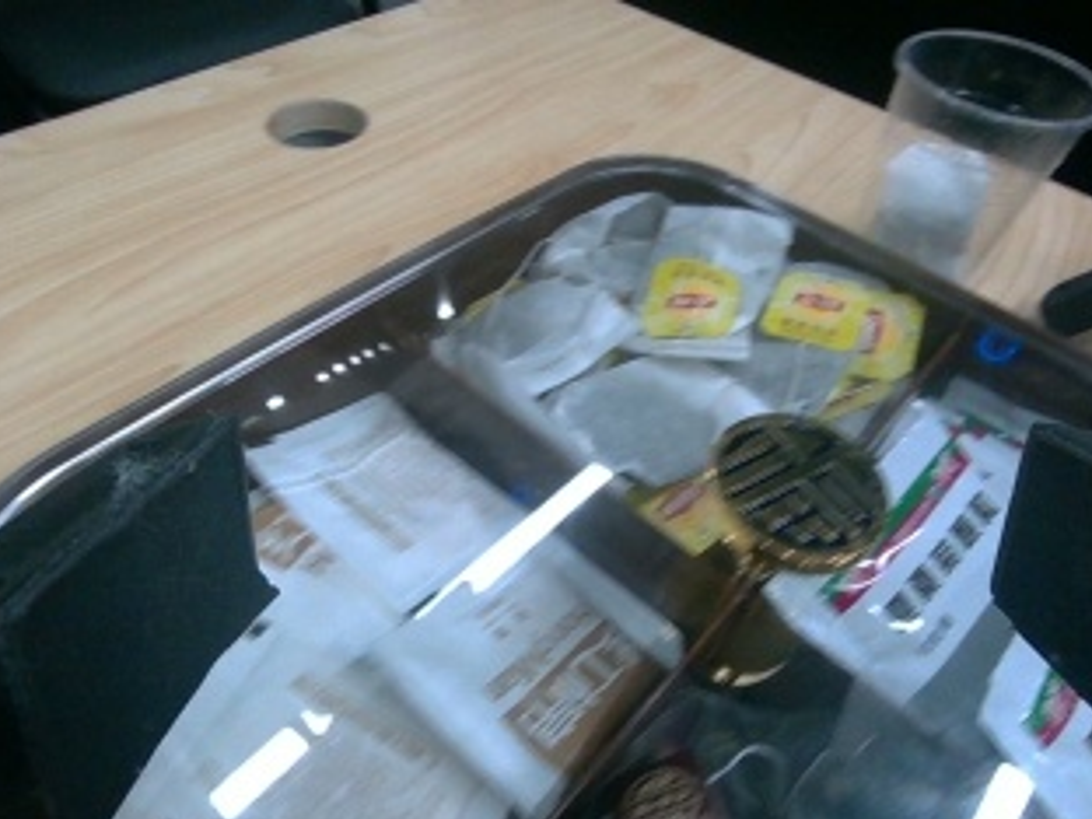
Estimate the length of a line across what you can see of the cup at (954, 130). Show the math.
Actual size: about 6.1 cm
Edge pixels: (896, 78), (1027, 194)
Apparent size = sqrt((1027 - 896)^2 + (194 - 78)^2) = 175 px
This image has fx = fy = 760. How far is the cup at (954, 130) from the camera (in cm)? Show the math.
Distance from the camera = focal length * actual size / apparent size = 760 * 6.1 / 175 = 26.5 cm
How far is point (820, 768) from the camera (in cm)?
14.6
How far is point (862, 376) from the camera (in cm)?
22.3
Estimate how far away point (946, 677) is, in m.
0.16
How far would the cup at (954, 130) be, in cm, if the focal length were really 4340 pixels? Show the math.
Distance from the camera = focal length * actual size / apparent size = 4340 * 6.1 / 175 = 151.3 cm
